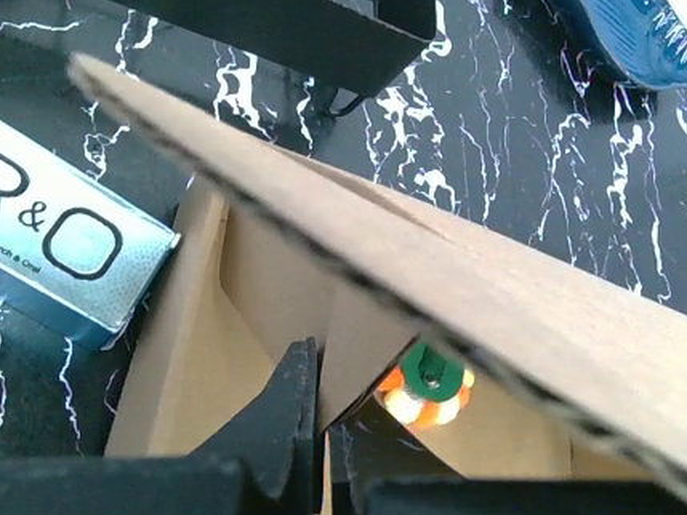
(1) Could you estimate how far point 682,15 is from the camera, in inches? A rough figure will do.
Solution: Maybe 26 inches.
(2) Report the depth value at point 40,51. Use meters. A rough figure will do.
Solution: Point 40,51 sits about 0.28 meters away.
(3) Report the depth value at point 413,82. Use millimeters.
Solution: The camera is 405 millimeters from point 413,82.
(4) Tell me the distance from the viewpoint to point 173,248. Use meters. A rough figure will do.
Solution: Estimated at 0.24 meters.
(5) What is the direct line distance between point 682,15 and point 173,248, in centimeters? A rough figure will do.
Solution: Just about 65 centimeters.
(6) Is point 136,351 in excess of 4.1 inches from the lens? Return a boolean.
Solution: true
